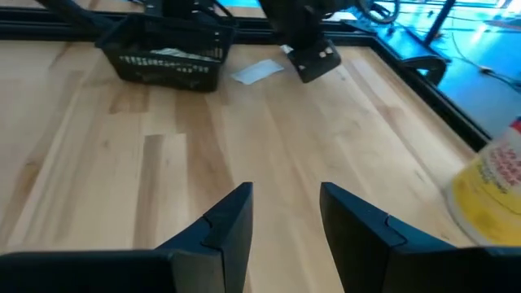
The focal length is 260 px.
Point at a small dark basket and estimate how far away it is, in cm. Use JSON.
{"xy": [145, 32], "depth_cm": 39.8}
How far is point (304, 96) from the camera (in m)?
0.381
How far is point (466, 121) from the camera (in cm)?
36.0
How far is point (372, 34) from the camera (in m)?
0.532
